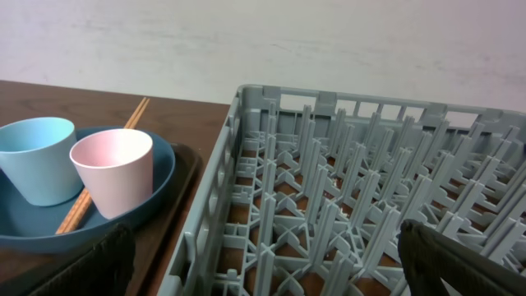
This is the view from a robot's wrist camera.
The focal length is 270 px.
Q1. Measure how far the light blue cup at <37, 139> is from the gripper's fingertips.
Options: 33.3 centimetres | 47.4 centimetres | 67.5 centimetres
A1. 33.3 centimetres

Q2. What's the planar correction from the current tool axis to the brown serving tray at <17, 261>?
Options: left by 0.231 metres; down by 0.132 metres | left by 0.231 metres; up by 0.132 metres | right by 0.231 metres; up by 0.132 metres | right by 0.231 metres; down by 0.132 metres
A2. left by 0.231 metres; down by 0.132 metres

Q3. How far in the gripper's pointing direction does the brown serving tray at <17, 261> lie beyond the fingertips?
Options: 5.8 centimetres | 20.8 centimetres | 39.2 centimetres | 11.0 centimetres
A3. 11.0 centimetres

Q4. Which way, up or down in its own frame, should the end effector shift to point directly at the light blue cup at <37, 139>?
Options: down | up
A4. down

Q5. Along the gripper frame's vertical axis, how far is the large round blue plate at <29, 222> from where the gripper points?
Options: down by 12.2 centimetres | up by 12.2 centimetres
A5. down by 12.2 centimetres

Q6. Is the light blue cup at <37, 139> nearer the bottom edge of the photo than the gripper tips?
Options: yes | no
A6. no

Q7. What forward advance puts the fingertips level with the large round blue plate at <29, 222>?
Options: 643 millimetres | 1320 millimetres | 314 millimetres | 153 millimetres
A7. 153 millimetres

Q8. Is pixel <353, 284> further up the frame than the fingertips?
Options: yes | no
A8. no

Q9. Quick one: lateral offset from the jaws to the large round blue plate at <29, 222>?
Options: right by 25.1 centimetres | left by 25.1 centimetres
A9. left by 25.1 centimetres

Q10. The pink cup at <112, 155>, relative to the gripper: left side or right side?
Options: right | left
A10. left

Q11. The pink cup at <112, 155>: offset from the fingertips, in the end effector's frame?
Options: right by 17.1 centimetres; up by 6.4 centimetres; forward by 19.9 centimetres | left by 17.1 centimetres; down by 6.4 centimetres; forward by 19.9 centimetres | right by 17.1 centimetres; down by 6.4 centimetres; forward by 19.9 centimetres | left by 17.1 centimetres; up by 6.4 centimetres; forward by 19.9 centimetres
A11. left by 17.1 centimetres; down by 6.4 centimetres; forward by 19.9 centimetres

